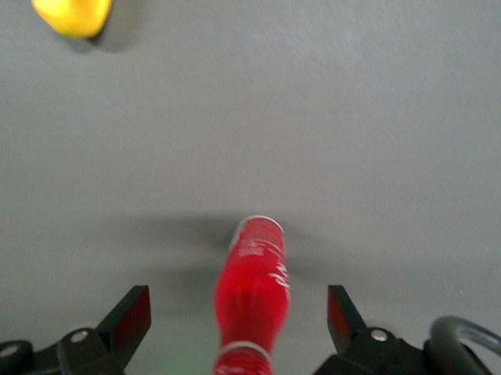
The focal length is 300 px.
Q1. Next target the small slim red coke bottle: what gripper-frame move gets the fingertips there, in centimetres?
A1. right: 0.9, down: 0.8 and forward: 0.9

